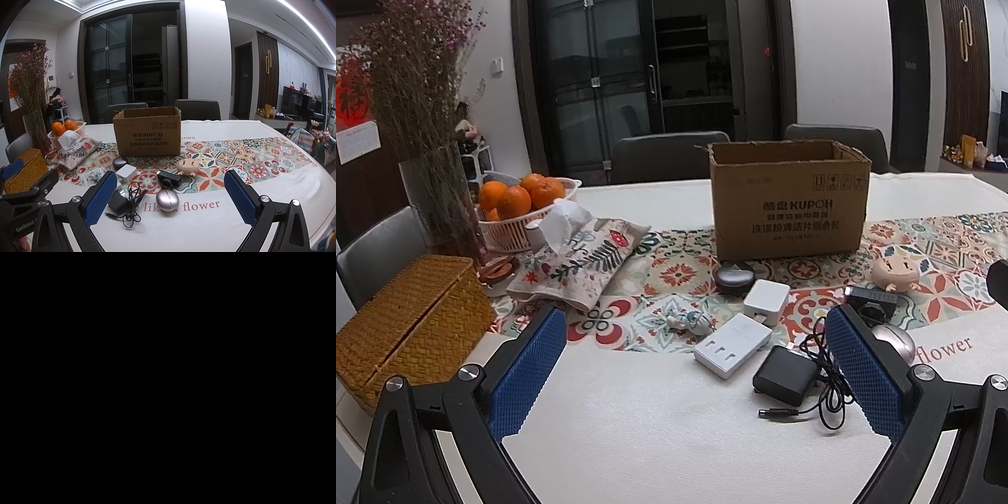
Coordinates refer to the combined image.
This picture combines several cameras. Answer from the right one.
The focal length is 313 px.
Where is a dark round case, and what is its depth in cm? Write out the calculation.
Position in the image: (734, 278)
Endpoints: (712, 277), (755, 280)
Size in the image = sqrt((755 - 712)^2 + (280 - 277)^2) = 43 px
Actual size: about 5.5 cm
Distance from the camera = focal length * actual size / size in the image = 313 * 5.5 / 43 = 40.0 cm
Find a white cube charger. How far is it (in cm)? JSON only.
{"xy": [767, 299], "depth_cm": 34.7}
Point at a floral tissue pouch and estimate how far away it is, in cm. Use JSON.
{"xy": [578, 261], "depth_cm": 38.8}
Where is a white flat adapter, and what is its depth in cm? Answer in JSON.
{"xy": [733, 344], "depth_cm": 29.8}
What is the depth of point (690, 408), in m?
0.25
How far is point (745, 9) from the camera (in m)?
1.48
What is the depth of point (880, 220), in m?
0.54
